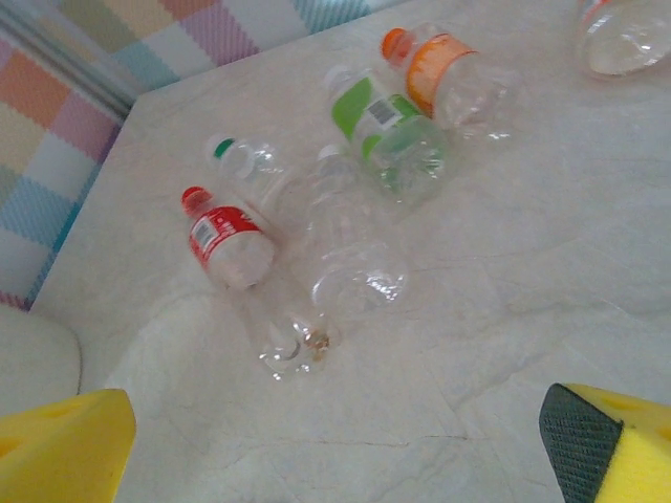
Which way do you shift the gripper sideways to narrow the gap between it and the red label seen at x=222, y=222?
left
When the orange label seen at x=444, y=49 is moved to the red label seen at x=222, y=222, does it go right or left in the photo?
left
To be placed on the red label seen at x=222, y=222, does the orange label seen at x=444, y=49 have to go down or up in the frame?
down
